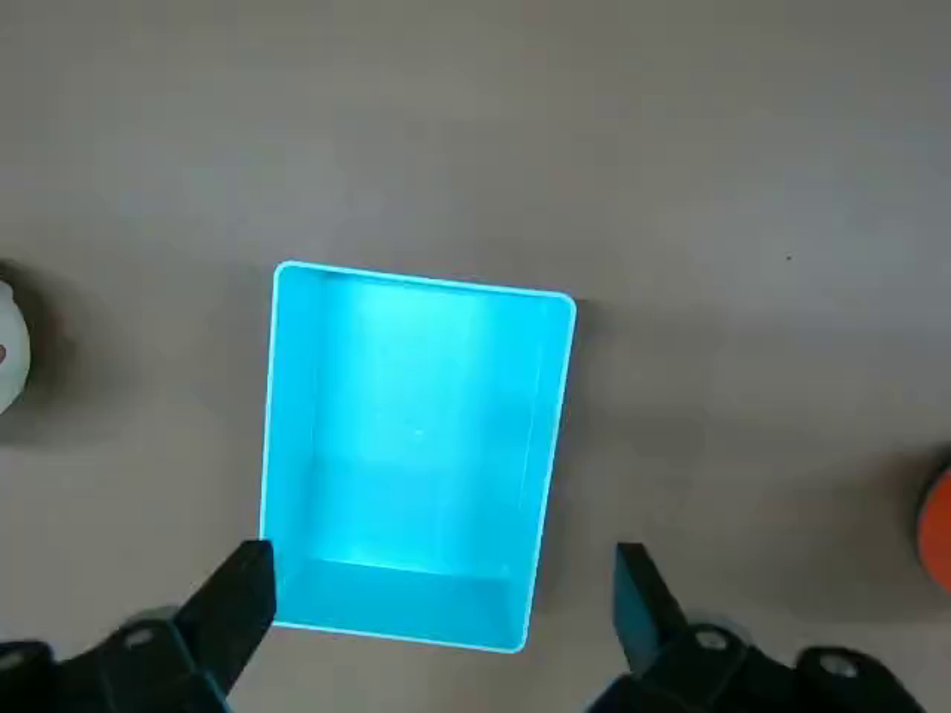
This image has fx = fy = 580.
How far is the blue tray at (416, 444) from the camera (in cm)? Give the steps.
Physical span ≈ 32.8 cm
Edges: (385, 636), (427, 279)
Span in pixels = √((427 − 385)² + (636 − 279)²) = 359 px
Distance from the camera = focal length × physical span ÷ span in pixels = 580 × 32.8 ÷ 359 = 53.0 cm
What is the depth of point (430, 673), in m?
0.624
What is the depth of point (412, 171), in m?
0.534
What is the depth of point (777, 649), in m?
0.614
